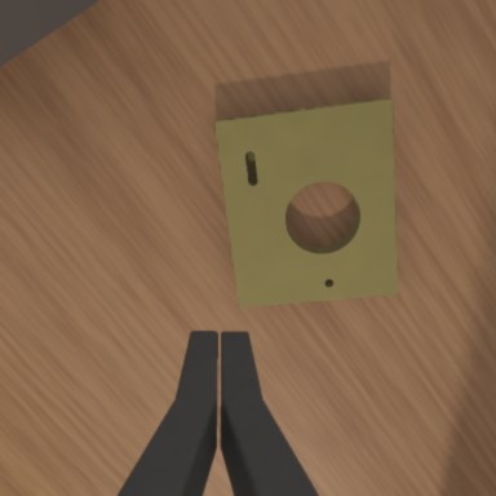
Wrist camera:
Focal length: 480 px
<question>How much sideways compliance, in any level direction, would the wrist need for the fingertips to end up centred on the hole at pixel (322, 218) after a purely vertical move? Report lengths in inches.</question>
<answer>2 in</answer>
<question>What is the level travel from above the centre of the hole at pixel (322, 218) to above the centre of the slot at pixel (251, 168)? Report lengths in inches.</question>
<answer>2 in</answer>
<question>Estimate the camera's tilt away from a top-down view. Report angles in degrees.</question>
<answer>17°</answer>
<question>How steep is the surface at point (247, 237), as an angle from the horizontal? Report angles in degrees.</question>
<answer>0°</answer>
